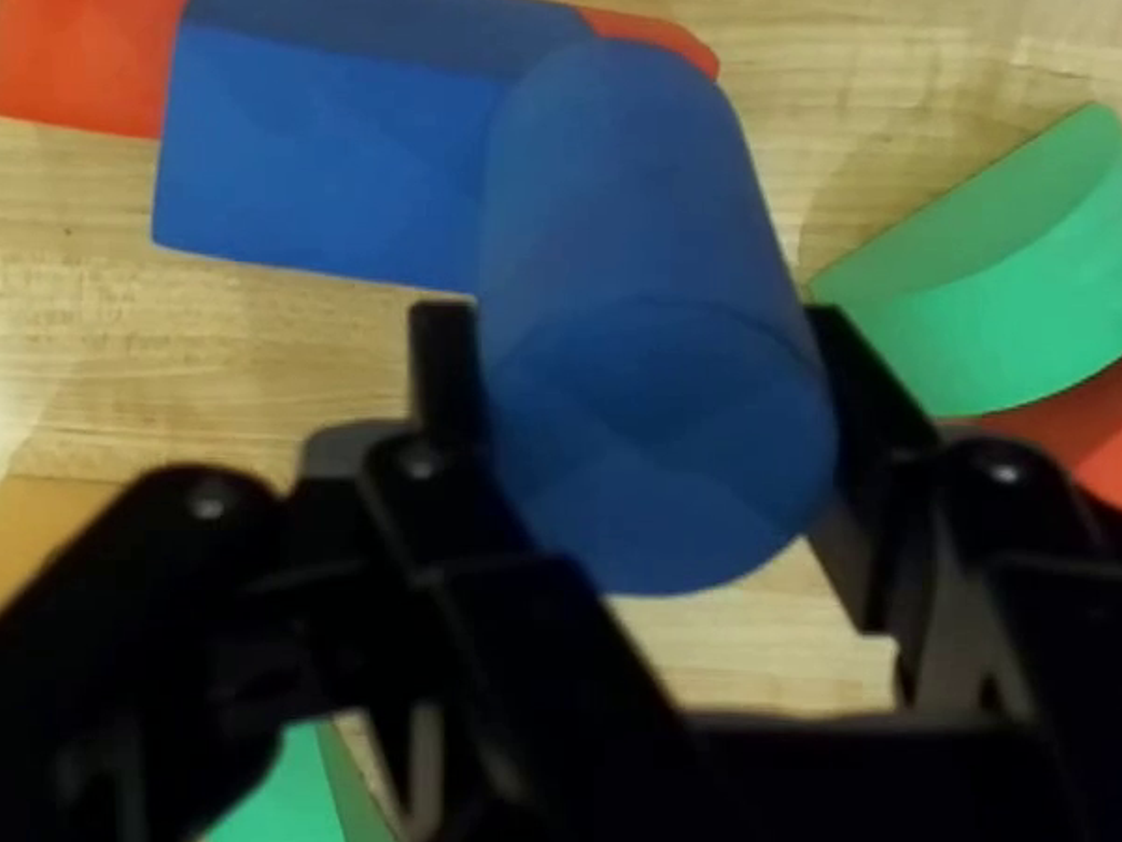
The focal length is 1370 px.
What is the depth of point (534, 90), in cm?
19.5
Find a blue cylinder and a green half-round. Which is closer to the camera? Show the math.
Blue cylinder: at (654, 374), depth ≈ 14.0 cm
Green half-round: at (1010, 290), depth ≈ 29.9 cm
Compare the depths: 14.0 < 29.9
Closer: blue cylinder
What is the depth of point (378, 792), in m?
0.387
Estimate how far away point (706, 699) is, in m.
0.385
